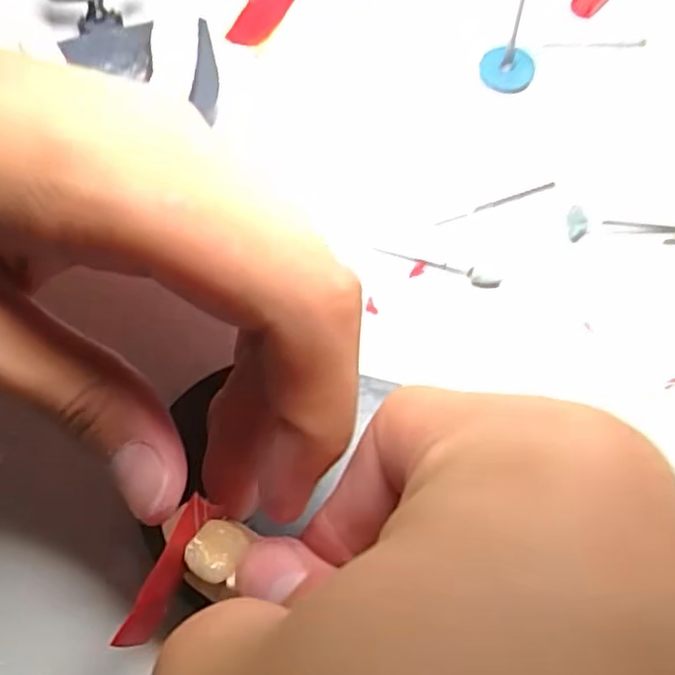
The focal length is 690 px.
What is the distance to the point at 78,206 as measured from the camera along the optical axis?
0.111 m

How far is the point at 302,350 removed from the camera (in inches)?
4.48

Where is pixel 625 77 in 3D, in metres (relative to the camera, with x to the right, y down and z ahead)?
(0.103, -0.094, 0.277)

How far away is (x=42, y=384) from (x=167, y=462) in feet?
0.096

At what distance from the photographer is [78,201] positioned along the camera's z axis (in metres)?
0.111

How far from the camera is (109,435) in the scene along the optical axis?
136 millimetres

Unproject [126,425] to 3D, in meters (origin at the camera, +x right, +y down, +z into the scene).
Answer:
(-0.044, 0.018, 0.135)

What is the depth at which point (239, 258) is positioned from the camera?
4.33 inches

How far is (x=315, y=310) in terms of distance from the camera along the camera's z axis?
11.1 cm

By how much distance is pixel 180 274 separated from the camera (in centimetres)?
11.2

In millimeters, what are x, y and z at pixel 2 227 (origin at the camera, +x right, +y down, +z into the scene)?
(-59, -19, 115)

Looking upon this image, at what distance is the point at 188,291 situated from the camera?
0.379 feet

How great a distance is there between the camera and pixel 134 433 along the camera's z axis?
0.136 metres
